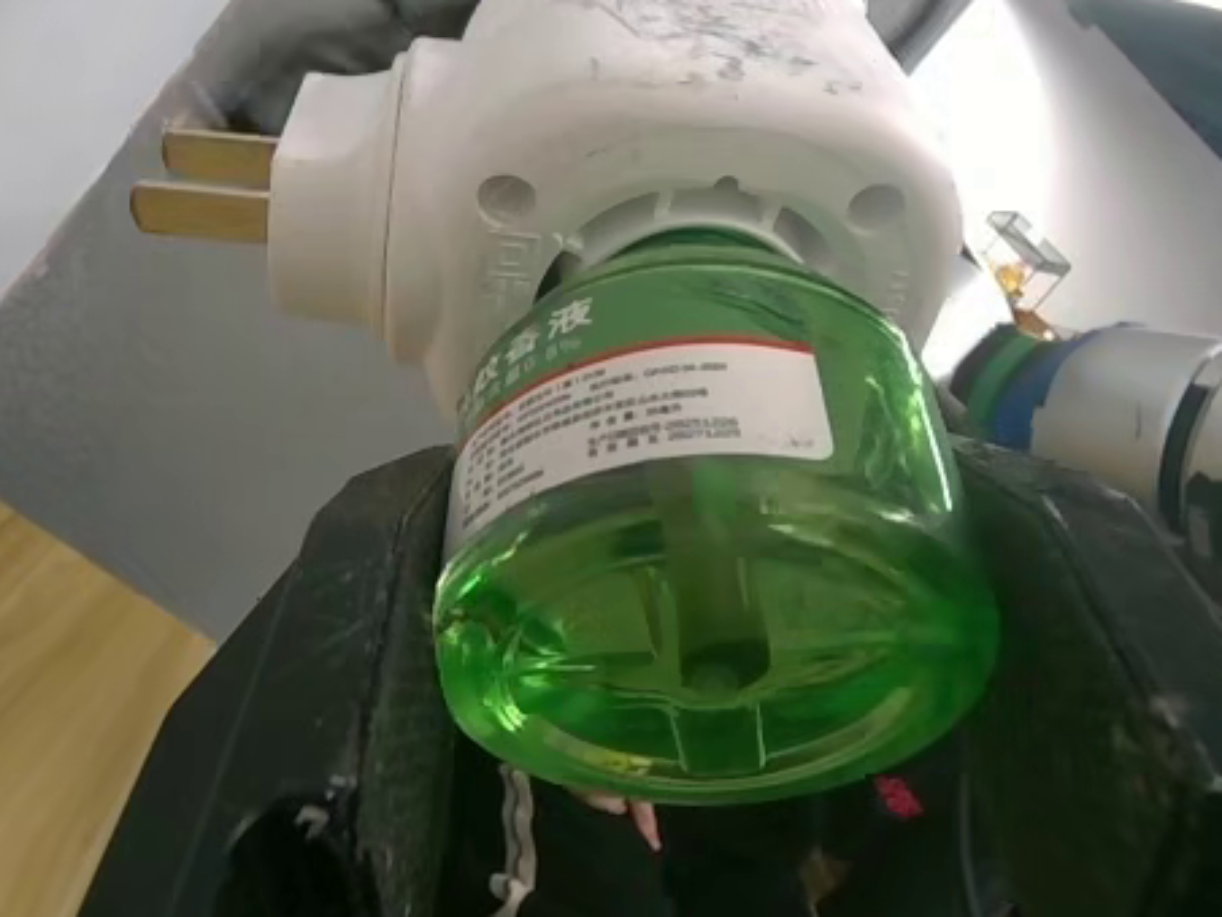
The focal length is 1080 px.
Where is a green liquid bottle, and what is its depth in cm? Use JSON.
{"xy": [717, 599], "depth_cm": 7.4}
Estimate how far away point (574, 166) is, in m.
0.10
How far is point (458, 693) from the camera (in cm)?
7.8
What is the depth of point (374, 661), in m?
0.07
